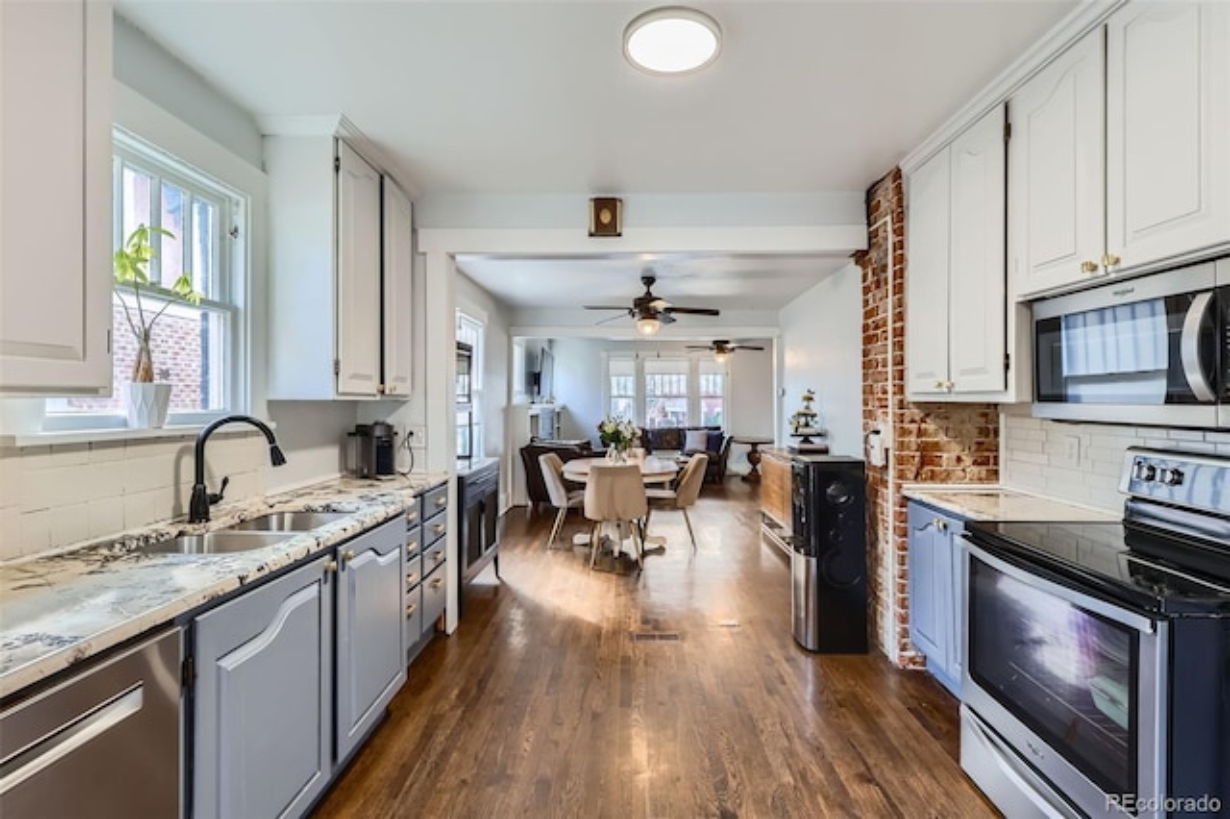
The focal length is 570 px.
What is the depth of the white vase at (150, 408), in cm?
176.0
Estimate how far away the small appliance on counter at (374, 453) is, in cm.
303.1
